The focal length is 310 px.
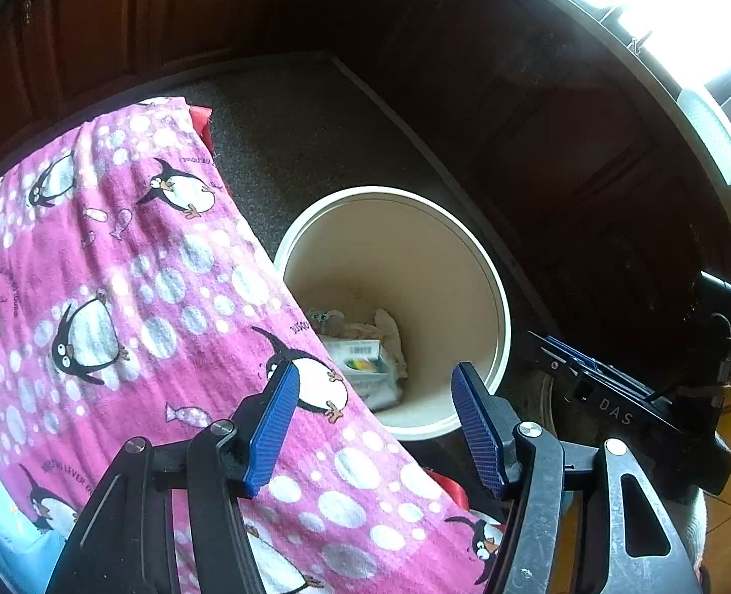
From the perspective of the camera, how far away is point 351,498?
12.8 centimetres

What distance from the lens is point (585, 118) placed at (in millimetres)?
556

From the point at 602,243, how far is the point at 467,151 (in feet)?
1.713

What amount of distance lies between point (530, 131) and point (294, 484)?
3.117 ft

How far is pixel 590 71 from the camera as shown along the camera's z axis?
0.466 meters

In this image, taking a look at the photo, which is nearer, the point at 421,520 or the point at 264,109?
the point at 421,520

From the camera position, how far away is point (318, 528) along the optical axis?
115 millimetres

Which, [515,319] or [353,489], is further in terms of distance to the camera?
[515,319]

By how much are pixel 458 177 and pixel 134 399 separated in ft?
3.571

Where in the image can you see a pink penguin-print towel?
(141,287)

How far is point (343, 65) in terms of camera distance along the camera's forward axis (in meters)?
1.102

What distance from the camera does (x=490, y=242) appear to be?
1008 millimetres

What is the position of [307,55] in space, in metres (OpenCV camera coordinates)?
(-0.268, -1.071, 1.068)

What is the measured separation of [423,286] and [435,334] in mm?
75

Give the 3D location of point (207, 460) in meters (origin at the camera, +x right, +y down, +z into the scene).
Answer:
(-0.039, 0.040, 0.063)

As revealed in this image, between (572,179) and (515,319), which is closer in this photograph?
(572,179)

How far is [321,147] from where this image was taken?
3.090 feet

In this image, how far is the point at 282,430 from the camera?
9.4 centimetres
